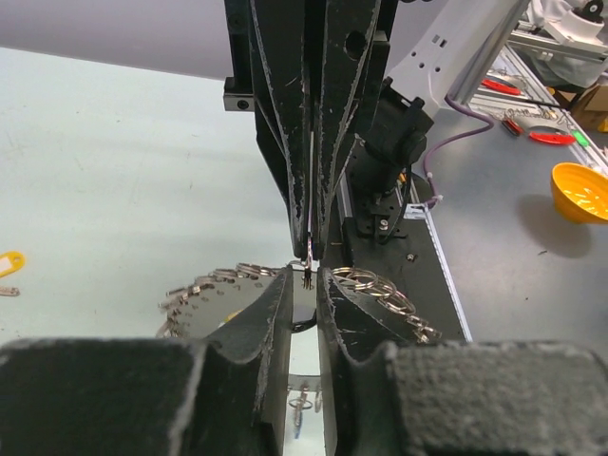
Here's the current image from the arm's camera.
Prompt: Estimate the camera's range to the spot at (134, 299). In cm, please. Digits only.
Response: 37.6

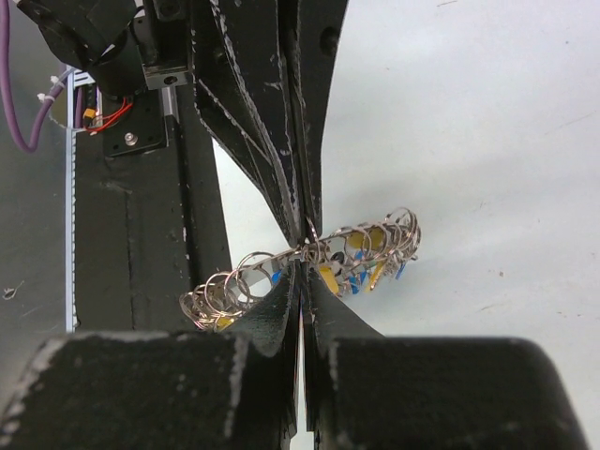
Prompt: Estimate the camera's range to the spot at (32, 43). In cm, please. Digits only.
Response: 50.0

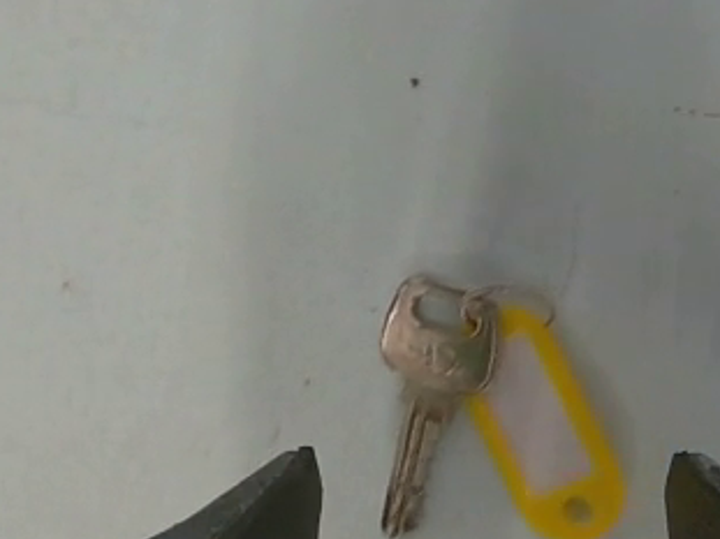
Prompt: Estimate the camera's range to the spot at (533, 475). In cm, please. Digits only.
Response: 18.0

